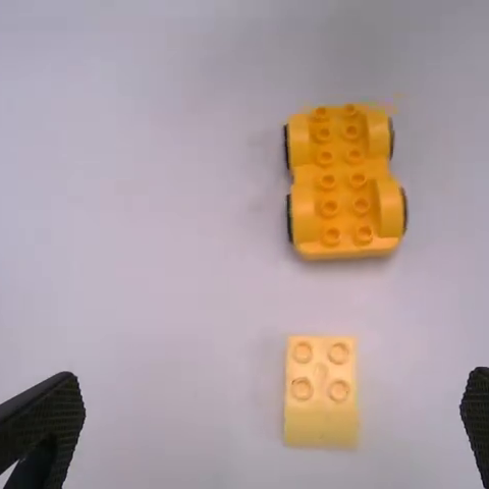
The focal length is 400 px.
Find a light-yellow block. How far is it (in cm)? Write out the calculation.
Pixel: (321, 391)
Opposite edges: (321, 335), (321, 447)
Apparent size = 447 - 335 = 112 px
Physical size ≈ 4.8 cm
Depth = focal length * physical size / apparent size = 400 * 4.8 / 112 = 17.1 cm
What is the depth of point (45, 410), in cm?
8.0
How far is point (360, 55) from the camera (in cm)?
27.6
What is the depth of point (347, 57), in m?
0.277
